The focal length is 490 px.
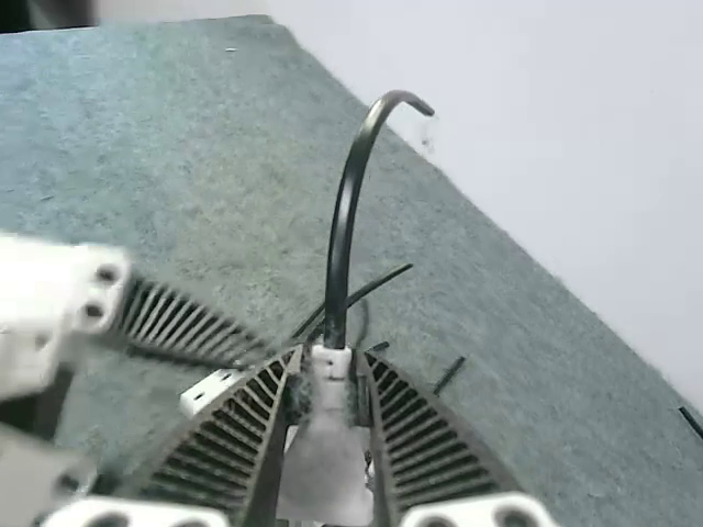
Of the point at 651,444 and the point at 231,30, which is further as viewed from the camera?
the point at 231,30

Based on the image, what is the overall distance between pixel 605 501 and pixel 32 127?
1.895 feet

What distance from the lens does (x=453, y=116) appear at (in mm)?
544

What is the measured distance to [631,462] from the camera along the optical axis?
0.41 m

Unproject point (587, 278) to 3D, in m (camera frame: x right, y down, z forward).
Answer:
(0.229, 0.014, 0.503)

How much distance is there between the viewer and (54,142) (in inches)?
17.53

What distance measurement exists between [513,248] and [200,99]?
1.238 ft

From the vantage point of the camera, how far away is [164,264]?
0.40m

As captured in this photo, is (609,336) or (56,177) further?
(609,336)

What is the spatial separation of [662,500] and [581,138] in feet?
1.02

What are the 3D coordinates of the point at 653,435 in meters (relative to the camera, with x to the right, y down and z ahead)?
(0.258, 0.152, 0.440)

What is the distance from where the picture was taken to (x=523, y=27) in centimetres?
44.8

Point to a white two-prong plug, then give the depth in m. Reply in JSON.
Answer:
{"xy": [321, 440], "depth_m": 0.116}

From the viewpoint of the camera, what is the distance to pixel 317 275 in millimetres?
430

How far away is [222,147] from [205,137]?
2.1cm

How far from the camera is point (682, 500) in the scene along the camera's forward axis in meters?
0.41

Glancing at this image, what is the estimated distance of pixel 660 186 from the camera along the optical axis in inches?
16.46

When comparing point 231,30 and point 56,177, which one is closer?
point 56,177
